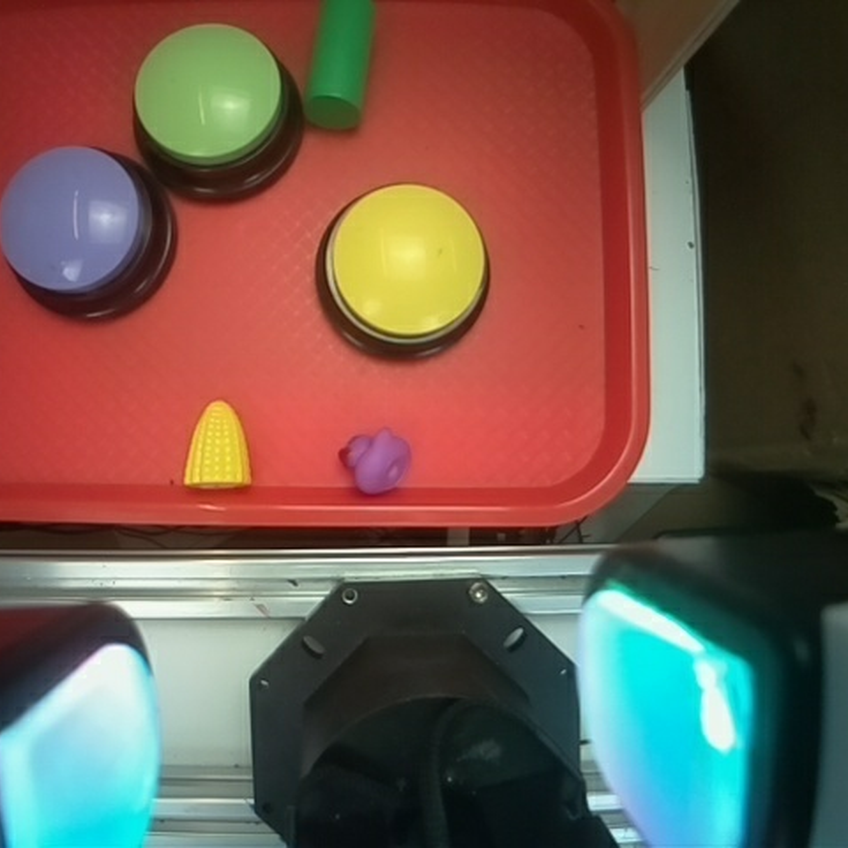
Operator: I'm about to grab the small yellow plastic corn toy. How wide is it?
Robot: The small yellow plastic corn toy measures 2.7 centimetres across.
Operator: What does the small yellow plastic corn toy measure lengthwise?
Robot: End to end, the small yellow plastic corn toy spans about 4.3 centimetres.
Operator: The green cylinder near (340, 62) is how far from the green-domed button near (209, 99)?
Robot: The green-domed button and the green cylinder sit about 6.7 centimetres from each other.
Operator: In this image, which is closer: the green-domed button or the shallow red textured plastic tray?
Robot: Measured from the camera, the closer of the green-domed button and the shallow red textured plastic tray is the green-domed button.
